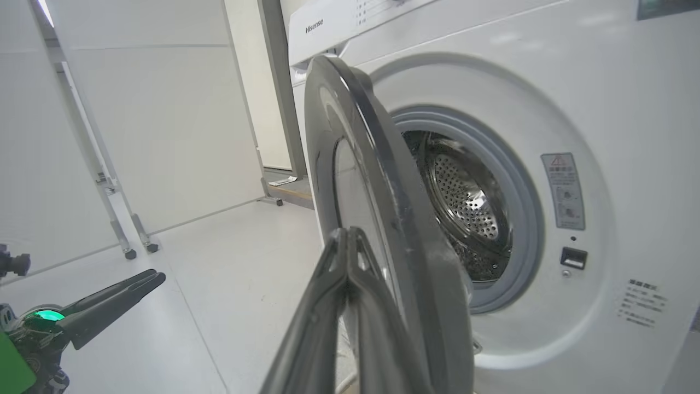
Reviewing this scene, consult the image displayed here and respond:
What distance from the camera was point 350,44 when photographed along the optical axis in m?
0.42

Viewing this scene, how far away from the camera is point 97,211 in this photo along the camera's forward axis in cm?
156.5

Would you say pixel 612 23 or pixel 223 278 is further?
pixel 223 278

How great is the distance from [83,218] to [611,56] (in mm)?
2217

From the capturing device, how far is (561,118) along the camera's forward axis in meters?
0.26

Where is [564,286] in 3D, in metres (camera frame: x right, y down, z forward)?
(0.259, 0.084, 0.321)

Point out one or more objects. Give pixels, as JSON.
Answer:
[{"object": "door", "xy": [378, 180]}]

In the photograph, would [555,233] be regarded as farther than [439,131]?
No

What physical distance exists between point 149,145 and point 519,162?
78.72 inches

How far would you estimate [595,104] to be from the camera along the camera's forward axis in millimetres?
235

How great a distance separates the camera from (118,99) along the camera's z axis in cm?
149.4

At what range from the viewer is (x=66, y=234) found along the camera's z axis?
1.53 metres

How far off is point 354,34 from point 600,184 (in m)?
0.37

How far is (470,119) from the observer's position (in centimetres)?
34.4

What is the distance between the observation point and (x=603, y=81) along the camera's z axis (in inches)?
8.86

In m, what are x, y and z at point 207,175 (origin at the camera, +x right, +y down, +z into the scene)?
(-1.002, -0.292, 1.891)

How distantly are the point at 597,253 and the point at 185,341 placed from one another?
47.96 inches

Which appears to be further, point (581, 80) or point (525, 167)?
point (525, 167)
